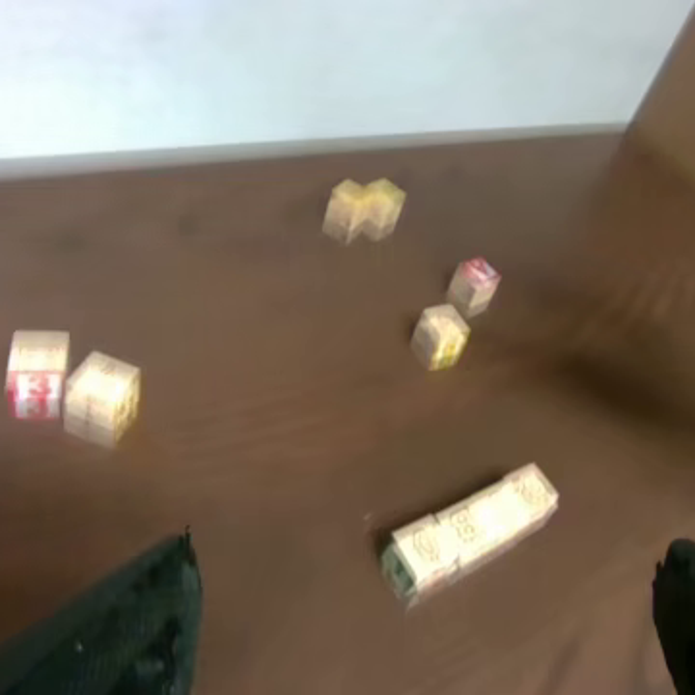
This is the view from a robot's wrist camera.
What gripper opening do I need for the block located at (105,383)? 4.2 cm
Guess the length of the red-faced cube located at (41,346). 5.2 cm
